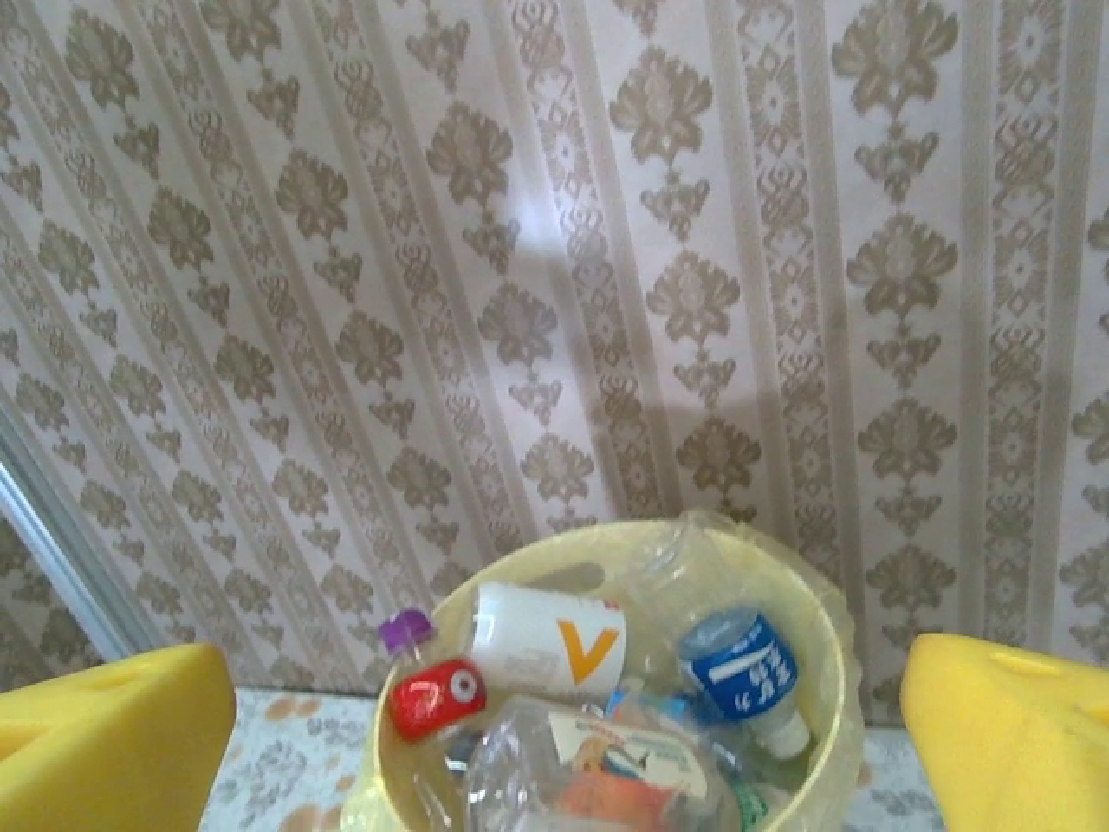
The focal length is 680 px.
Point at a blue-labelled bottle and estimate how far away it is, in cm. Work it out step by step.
Pixel: (733, 654)
Endpoints: (719, 714), (790, 651)
Size in pixels = √((790 − 719)² + (714 − 651)²) = 95 px
Actual size ≈ 5.9 cm
Distance = focal length × actual size ÷ size in pixels = 680 × 5.9 ÷ 95 = 42.2 cm
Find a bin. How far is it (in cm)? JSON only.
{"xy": [583, 562], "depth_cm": 50.6}
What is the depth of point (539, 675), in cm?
42.6
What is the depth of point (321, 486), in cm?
68.7
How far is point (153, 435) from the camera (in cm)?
71.4
